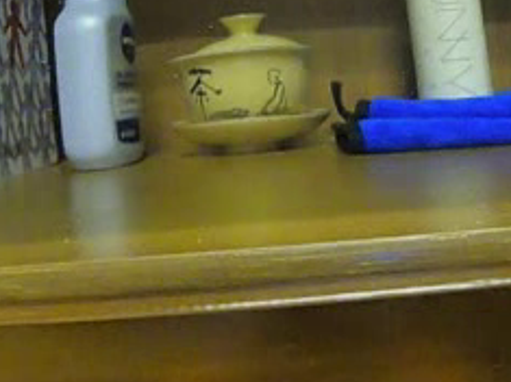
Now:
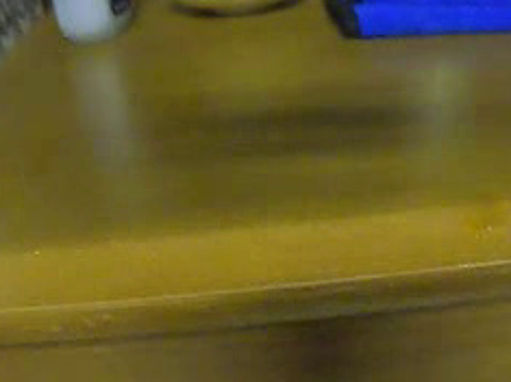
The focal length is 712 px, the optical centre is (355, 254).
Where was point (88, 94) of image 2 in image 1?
[78, 187]
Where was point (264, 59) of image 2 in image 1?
[268, 182]
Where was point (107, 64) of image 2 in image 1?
[109, 184]
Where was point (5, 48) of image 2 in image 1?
[10, 171]
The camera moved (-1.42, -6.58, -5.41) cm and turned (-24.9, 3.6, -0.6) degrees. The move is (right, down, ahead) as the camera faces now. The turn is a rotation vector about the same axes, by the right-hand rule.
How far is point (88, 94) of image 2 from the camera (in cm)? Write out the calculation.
Match in image 1: (78, 187)
Lens distortion: too large to triangulate
Depth: about 28.3 cm
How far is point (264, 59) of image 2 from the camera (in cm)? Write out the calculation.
Match in image 1: (268, 182)
Lens distortion: too large to triangulate
Depth: about 30.3 cm
